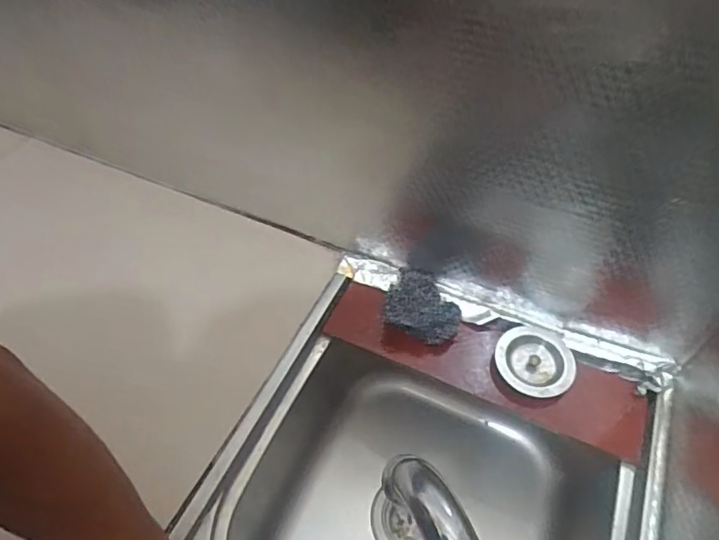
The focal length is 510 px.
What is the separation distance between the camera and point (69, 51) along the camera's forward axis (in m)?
0.676

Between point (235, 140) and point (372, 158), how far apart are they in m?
0.186

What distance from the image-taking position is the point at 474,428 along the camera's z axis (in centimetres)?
72.9

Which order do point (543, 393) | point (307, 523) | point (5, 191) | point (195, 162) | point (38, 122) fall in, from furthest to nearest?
point (5, 191), point (38, 122), point (195, 162), point (307, 523), point (543, 393)

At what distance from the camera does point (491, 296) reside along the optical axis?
0.629m

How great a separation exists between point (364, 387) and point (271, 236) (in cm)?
26.0

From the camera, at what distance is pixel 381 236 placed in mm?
639

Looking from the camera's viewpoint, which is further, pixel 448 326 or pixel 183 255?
pixel 183 255

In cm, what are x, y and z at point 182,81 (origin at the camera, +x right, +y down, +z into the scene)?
(-21.1, -22.4, 61.3)

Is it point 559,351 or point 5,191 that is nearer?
point 559,351

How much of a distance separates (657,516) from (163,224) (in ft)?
2.499

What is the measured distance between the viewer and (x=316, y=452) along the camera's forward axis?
693mm

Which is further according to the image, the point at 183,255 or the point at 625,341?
the point at 183,255

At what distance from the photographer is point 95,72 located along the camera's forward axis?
0.683m

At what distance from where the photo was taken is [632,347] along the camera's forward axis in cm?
58.2

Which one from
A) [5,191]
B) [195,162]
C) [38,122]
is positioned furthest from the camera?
[5,191]

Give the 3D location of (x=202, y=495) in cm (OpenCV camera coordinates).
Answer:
(-15.3, 21.9, 50.1)

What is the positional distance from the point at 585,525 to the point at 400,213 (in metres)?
0.456

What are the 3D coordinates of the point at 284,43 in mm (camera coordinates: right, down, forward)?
(-69, -210, 477)

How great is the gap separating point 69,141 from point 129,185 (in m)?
0.126

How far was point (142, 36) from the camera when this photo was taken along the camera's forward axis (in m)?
0.596

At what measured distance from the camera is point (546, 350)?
583mm

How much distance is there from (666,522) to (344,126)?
485 millimetres
